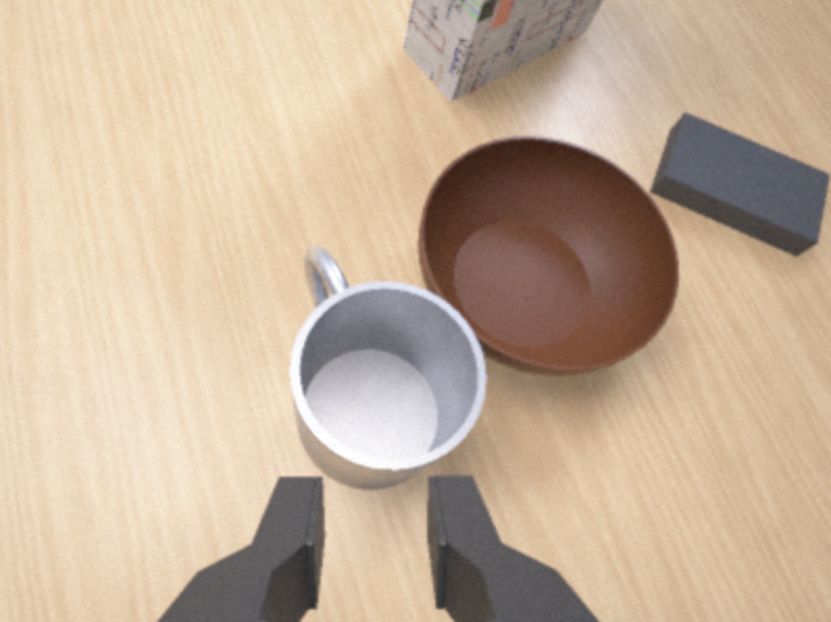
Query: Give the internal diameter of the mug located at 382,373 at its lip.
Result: 0.078 metres
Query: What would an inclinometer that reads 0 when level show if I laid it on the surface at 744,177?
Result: 0 deg
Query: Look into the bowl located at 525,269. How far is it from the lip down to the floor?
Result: 0.046 metres
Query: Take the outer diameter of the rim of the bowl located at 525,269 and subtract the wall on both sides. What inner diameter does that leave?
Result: 0.143 metres
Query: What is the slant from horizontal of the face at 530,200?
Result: 41 deg
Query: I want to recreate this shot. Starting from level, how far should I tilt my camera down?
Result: 64 deg
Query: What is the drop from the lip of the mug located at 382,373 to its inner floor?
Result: 0.076 metres
